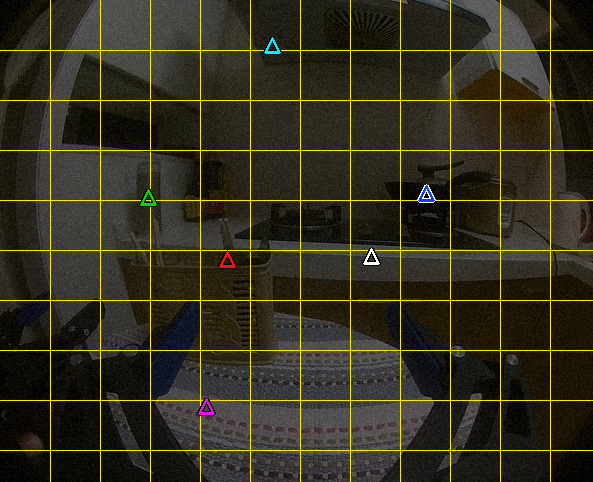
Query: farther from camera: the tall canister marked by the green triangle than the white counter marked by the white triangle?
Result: Yes.
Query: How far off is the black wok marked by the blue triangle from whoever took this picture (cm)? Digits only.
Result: 57.3
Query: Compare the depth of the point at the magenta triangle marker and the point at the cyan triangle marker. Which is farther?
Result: point at the cyan triangle marker
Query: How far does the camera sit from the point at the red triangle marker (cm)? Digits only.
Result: 24.4
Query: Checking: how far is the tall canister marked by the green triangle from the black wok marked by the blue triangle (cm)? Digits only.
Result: 76.1
